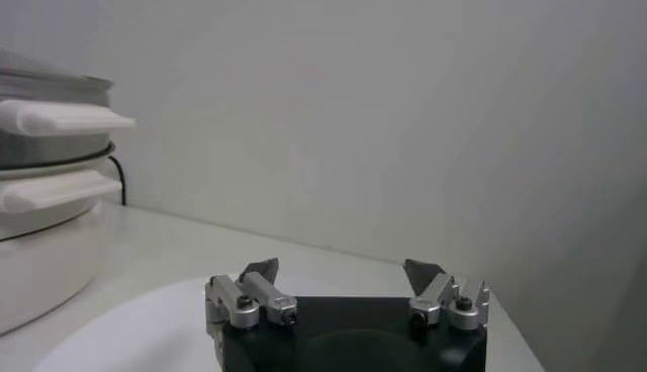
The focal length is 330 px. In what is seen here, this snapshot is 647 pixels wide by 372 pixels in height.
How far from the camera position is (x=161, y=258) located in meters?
0.445

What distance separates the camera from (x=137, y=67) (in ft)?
1.815

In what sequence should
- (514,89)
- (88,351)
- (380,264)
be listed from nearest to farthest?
1. (88,351)
2. (514,89)
3. (380,264)

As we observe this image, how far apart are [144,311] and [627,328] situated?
65.4 cm

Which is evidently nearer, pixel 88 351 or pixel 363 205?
pixel 88 351

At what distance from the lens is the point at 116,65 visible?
558 millimetres

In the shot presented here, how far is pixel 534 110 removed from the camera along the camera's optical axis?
450 mm

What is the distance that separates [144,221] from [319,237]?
29.5 centimetres

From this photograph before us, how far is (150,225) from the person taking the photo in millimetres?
540

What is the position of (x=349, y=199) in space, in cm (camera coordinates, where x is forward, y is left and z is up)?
(53.0, -3.5, -1.9)

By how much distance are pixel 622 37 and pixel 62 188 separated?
2.083 feet

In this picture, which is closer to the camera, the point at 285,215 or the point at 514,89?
the point at 514,89

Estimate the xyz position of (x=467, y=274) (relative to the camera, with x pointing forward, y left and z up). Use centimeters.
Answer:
(51.7, -22.0, -13.6)

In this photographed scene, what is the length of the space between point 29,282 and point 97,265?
0.280ft

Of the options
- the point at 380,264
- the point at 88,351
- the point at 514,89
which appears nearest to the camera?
the point at 88,351

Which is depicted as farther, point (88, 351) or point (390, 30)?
point (390, 30)

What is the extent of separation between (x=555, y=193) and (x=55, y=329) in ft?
1.997

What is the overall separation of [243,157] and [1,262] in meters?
0.333

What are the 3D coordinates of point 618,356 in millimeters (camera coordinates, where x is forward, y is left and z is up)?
(504, -445, -258)

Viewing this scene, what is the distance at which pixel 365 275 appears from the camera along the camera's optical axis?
19.18 inches

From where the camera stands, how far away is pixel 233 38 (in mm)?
525

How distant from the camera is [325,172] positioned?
52.9 cm

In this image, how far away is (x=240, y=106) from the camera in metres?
0.542
